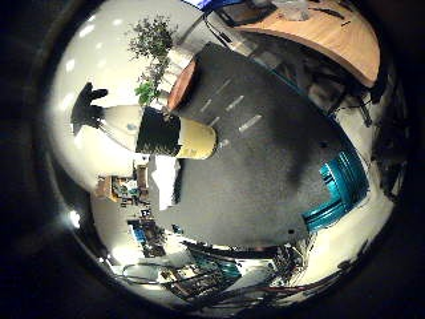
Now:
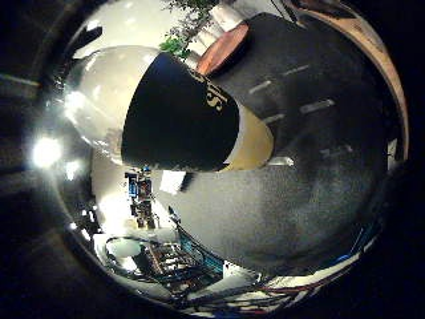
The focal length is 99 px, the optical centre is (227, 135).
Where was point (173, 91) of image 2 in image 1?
[150, 118]
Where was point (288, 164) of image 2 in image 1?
[228, 143]
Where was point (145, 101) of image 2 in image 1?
[144, 121]
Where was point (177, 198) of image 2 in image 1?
[175, 211]
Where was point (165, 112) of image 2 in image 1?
[149, 123]
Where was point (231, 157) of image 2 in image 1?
[180, 141]
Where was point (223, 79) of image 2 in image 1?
[187, 107]
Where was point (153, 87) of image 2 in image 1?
[145, 117]
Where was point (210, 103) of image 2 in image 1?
[164, 119]
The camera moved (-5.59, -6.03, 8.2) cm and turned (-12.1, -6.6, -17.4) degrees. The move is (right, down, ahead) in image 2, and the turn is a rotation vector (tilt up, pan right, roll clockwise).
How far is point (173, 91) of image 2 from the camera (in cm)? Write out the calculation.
Same point in image 1: (150, 118)
Lens distortion: too large to triangulate
Estimated depth ≈ 3.5 cm
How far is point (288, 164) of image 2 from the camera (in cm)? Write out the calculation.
Same point in image 1: (228, 143)
Lens distortion: too large to triangulate
Estimated depth ≈ 11.7 cm
